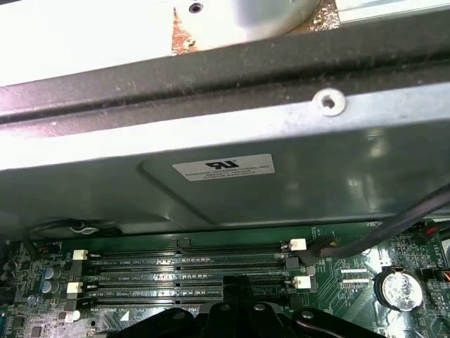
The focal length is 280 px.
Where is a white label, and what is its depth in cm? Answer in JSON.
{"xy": [255, 165], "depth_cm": 8.4}
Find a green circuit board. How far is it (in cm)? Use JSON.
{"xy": [143, 276], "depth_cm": 18.2}
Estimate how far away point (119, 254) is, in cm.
18.9
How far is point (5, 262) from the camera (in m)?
0.206
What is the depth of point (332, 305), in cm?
15.8
